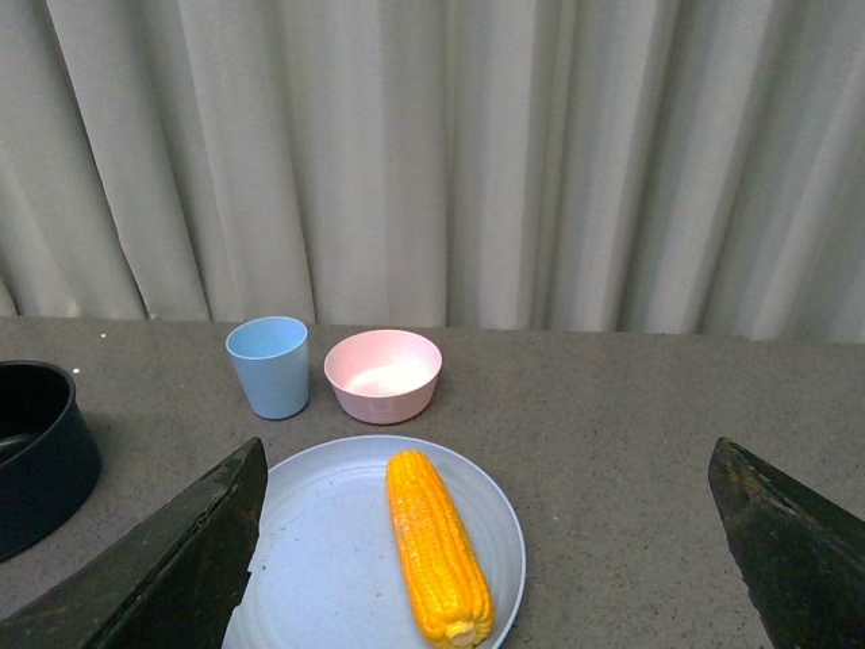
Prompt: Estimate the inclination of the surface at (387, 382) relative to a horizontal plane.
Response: 10°

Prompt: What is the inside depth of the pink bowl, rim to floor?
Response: 4.3 centimeters

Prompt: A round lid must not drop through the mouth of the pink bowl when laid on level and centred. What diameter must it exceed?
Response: 11.3 centimeters

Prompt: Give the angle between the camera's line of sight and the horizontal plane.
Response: 30°

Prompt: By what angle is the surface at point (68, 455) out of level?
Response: 85°

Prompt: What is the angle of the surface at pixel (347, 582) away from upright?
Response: 89°

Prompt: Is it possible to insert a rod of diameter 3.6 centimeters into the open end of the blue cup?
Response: yes

